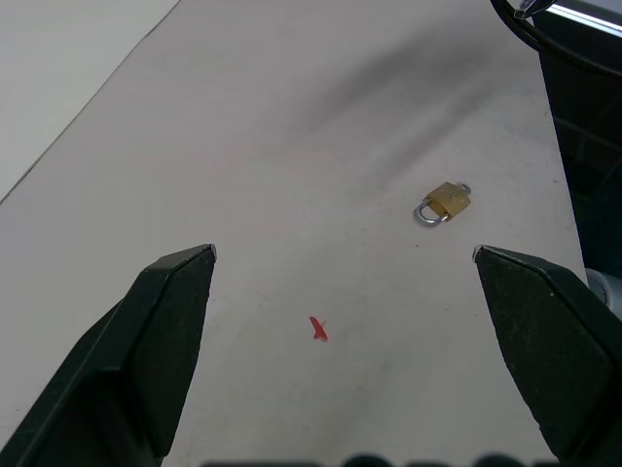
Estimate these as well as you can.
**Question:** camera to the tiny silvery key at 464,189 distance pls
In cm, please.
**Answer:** 26.5

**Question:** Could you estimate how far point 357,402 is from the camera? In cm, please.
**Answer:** 18.2

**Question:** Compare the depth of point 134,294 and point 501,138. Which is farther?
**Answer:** point 501,138

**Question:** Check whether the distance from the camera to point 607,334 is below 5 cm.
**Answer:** nope

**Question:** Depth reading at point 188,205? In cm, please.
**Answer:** 23.6

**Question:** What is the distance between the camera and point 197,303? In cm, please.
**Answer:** 8.9

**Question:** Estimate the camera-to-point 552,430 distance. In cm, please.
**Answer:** 7.1

